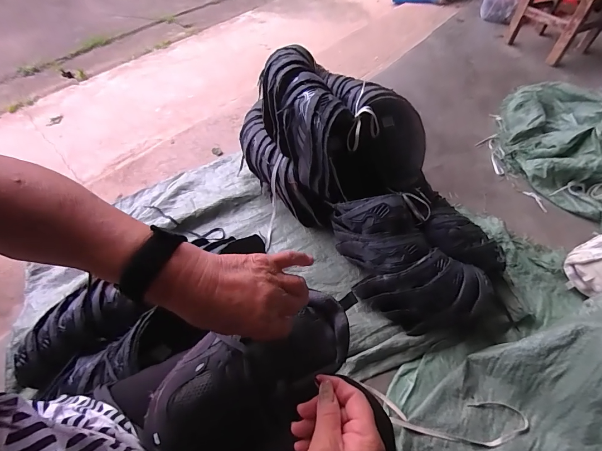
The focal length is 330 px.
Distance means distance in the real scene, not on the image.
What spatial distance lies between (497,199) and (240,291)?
1106mm

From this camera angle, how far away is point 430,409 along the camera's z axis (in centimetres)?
71.5

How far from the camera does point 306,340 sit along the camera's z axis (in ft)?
1.172

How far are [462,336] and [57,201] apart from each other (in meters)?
0.827

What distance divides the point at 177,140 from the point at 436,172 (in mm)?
1001

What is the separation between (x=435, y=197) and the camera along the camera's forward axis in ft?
3.024

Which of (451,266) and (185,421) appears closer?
(185,421)

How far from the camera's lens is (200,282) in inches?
10.96

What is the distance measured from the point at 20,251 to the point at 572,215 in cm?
133.8

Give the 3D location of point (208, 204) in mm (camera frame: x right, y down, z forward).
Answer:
(-289, -67, 1047)

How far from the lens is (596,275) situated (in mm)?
821

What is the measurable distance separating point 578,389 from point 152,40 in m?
2.709

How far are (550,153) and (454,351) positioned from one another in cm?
78.5

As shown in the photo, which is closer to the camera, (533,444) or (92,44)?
(533,444)

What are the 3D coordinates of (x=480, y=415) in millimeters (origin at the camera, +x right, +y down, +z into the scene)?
(383, 407, 715)

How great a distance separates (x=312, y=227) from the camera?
98.1 cm

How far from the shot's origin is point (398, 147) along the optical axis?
2.755ft

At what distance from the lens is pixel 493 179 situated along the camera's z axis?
3.838 feet

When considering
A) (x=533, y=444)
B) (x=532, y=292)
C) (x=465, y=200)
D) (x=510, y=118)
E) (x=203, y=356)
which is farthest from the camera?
(x=510, y=118)

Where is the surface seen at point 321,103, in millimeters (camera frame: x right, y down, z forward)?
(49, -284, 780)

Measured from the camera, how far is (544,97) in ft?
4.586

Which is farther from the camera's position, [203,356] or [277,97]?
[277,97]

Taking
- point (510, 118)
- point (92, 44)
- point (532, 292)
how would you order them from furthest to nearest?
1. point (92, 44)
2. point (510, 118)
3. point (532, 292)
